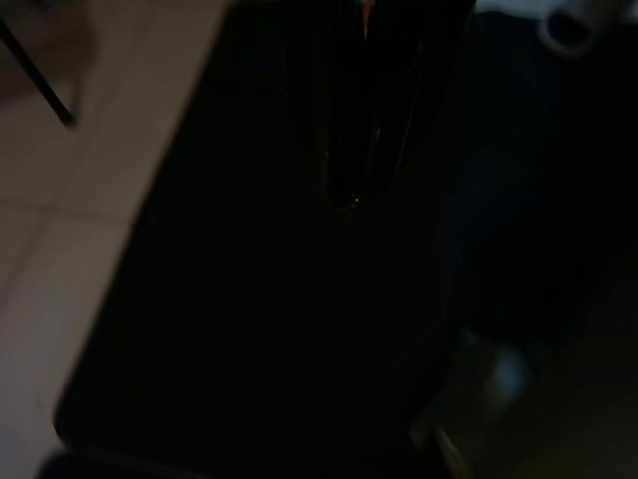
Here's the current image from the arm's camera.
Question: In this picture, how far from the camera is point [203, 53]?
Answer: 78.2 cm

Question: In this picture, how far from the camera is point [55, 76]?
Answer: 81.2 cm

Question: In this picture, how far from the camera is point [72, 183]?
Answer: 75.3 cm

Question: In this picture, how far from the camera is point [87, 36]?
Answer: 83.4 cm

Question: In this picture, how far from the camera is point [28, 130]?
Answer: 78.9 cm

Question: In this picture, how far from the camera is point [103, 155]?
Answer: 75.5 cm

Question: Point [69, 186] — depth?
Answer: 75.1 cm

